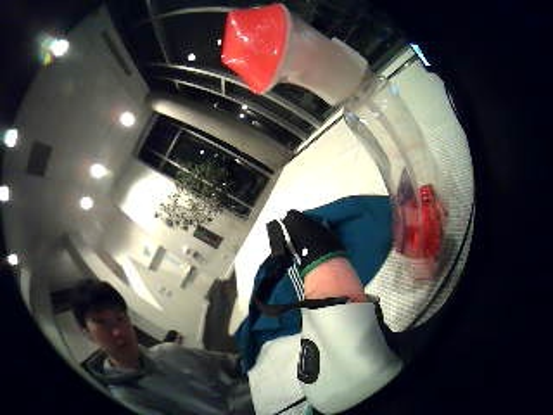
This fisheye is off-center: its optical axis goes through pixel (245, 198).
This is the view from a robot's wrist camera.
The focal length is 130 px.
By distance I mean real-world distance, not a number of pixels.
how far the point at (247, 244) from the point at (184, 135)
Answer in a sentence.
In the real scene, the point at (247, 244) and the point at (184, 135) are separated by 3.32m, point to point.
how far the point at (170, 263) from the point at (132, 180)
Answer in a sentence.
In the real scene, the point at (170, 263) and the point at (132, 180) are separated by 2.39m, point to point.
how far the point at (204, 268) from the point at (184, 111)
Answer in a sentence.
In the real scene, the point at (204, 268) and the point at (184, 111) are separated by 3.48m, point to point.
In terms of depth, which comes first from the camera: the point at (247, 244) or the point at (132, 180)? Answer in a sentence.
The nearer to the camera, of the point at (247, 244) and the point at (132, 180), is the point at (247, 244).
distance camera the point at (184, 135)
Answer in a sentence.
From the viewpoint of this photo, the point at (184, 135) is 3.07m away.
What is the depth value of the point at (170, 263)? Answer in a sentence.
The z-distance from the camera to the point at (170, 263) is 2.96m.
